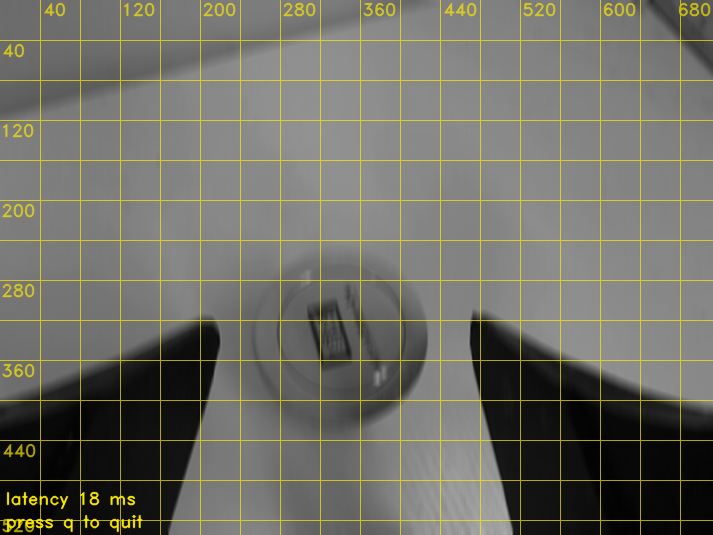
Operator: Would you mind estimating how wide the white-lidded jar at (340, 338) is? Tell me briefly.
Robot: roughly 59 millimetres
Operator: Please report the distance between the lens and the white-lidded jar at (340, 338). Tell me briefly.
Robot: About 148 millimetres.
